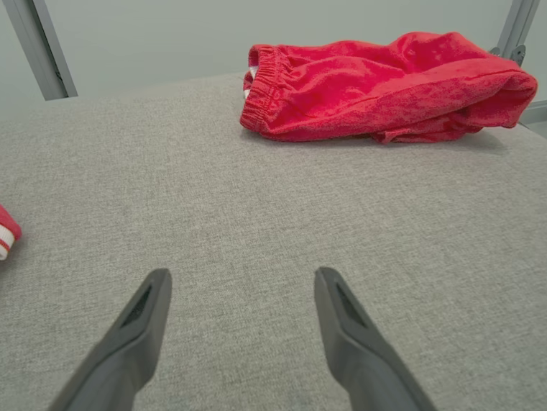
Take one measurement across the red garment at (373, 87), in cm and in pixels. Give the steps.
True size ≈ 18.9 cm
Endpoints: (245, 90), (536, 85)
Size in the image = √((536 - 245)² + (90 - 85)²) = 291 px
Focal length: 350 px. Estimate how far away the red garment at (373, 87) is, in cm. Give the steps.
Depth = focal length × true size / size in the image = 350 × 18.9 / 291 = 22.7 cm
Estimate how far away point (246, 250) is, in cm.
18.7
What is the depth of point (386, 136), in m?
0.249
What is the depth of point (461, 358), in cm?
13.9
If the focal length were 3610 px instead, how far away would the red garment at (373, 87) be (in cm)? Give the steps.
Depth = focal length × true size / size in the image = 3610 × 18.9 / 291 = 234.5 cm
